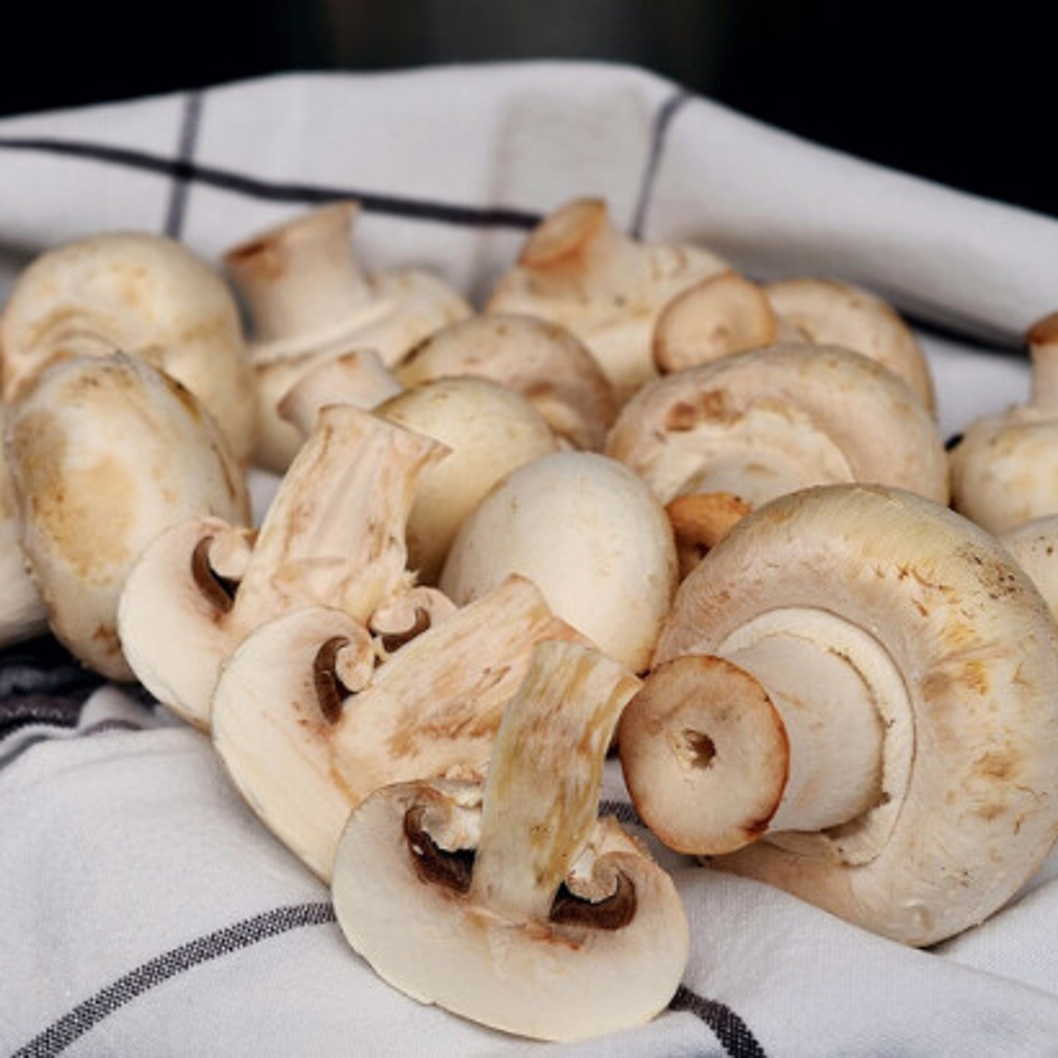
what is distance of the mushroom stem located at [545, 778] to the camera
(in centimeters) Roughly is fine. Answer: 28
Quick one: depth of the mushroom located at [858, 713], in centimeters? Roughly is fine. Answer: 30
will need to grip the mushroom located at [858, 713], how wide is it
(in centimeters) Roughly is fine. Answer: 5
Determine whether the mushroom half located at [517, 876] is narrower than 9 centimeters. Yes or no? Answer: yes
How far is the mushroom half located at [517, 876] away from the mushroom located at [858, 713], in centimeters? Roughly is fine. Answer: 5
